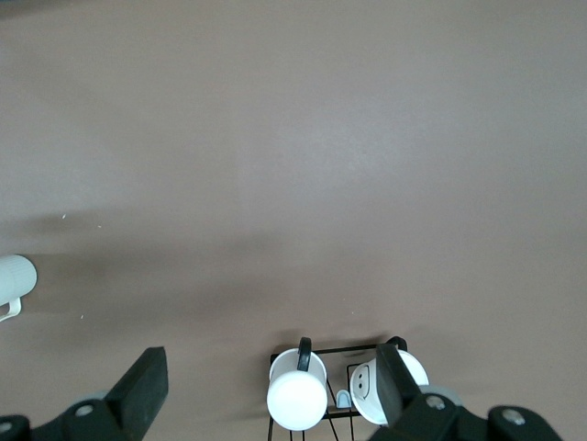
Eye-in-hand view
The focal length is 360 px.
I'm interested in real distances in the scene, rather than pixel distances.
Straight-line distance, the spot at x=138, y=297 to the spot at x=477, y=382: 644 mm.
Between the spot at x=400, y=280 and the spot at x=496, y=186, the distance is 234 mm.
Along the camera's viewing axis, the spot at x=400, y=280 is 634 mm out.
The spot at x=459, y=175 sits 612 mm from the camera.
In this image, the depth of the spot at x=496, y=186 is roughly 614 mm.
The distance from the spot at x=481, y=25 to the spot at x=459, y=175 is 249 mm.
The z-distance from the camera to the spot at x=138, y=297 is 637 mm.
